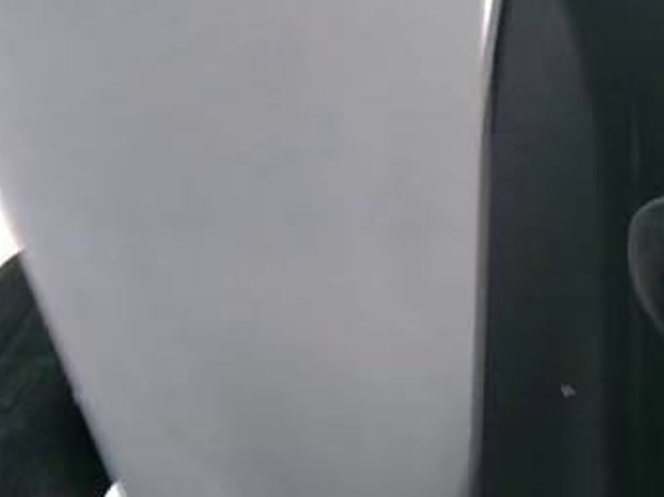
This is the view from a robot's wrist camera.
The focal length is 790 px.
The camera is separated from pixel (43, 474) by 67 millimetres.
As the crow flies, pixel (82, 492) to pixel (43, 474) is 7 millimetres.
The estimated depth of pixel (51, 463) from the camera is 68 millimetres.
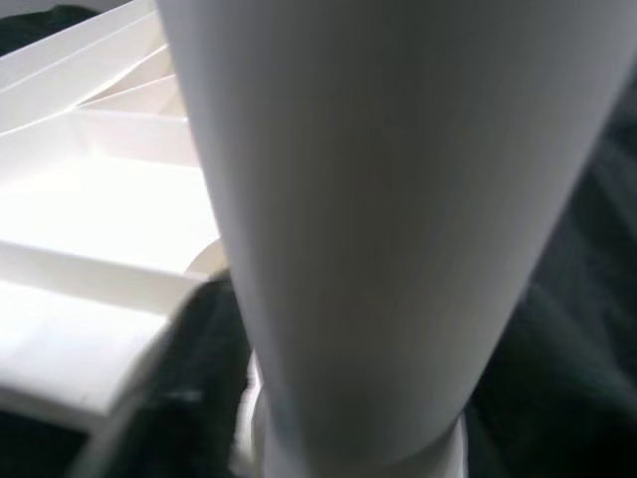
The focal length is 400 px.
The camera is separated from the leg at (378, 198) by 49 millimetres.
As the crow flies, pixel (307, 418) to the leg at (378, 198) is 38 millimetres.
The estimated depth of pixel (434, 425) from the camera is 62 millimetres.
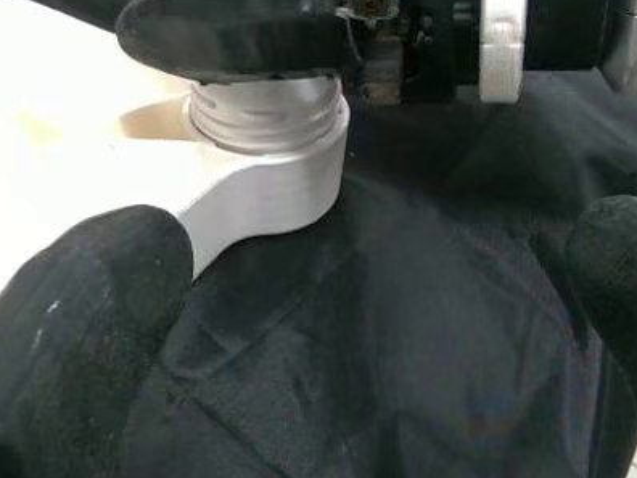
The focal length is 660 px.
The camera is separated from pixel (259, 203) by 187 millimetres.
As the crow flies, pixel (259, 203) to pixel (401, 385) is 64 millimetres.
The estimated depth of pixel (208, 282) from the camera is 187 millimetres.
